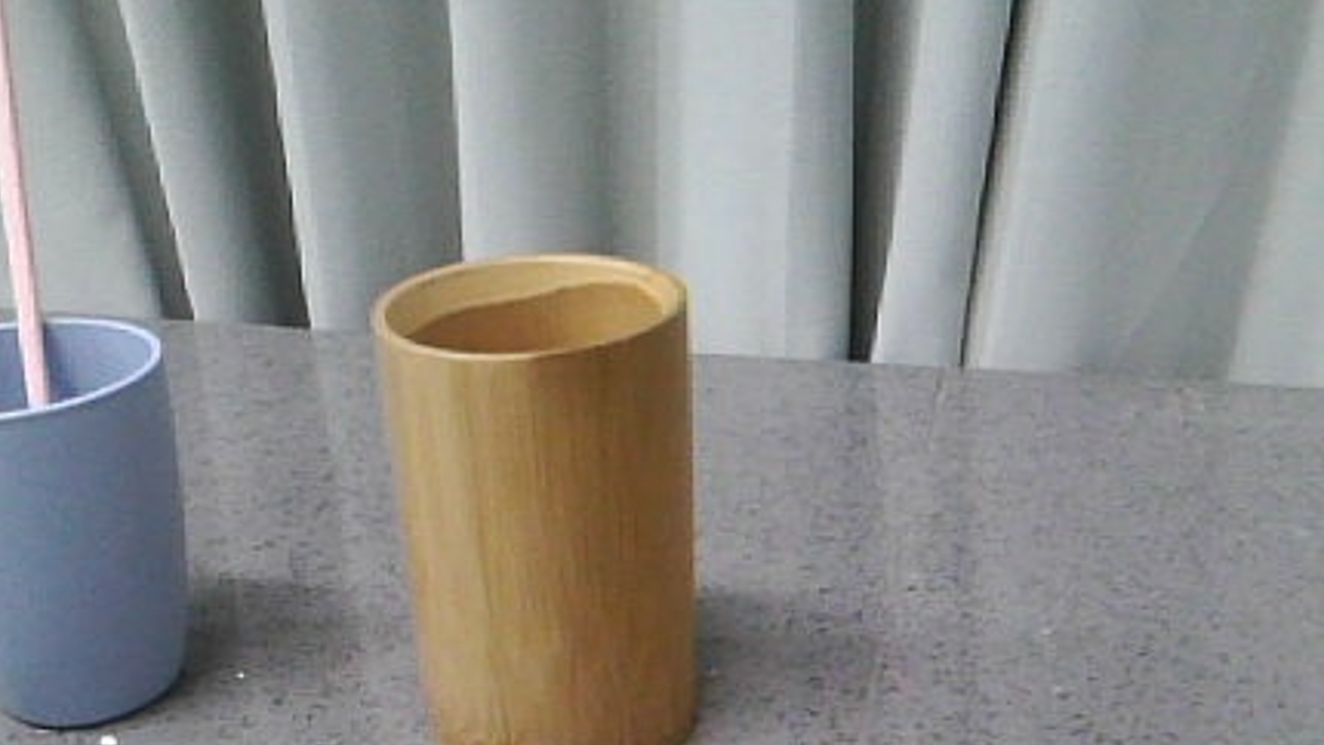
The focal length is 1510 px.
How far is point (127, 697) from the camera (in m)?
0.450
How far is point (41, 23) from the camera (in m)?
0.719
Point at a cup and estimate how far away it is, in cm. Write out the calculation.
Location: (47, 524)
Edge pixels: (2, 324), (65, 726)
Apparent size = sqrt((65 - 2)^2 + (726 - 324)^2) = 407 px
Physical size ≈ 11.9 cm
Distance = focal length * physical size / apparent size = 1510 * 11.9 / 407 = 44.1 cm
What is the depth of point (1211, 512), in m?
0.557
